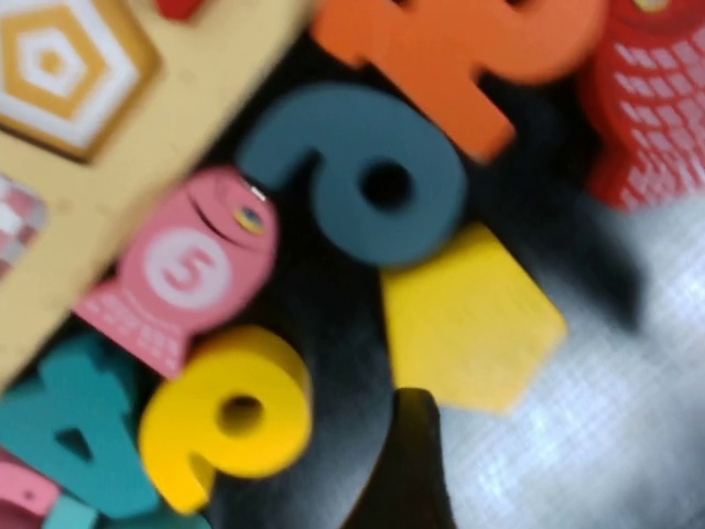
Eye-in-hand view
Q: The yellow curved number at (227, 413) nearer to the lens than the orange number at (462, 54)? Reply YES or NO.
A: NO
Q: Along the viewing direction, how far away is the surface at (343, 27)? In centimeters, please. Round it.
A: 11 cm
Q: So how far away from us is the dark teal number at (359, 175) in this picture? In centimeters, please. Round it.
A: 12 cm
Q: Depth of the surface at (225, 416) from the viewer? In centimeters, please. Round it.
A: 13 cm
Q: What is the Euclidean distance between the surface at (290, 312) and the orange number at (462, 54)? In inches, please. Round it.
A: 2 in
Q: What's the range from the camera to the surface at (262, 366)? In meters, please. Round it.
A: 0.13 m
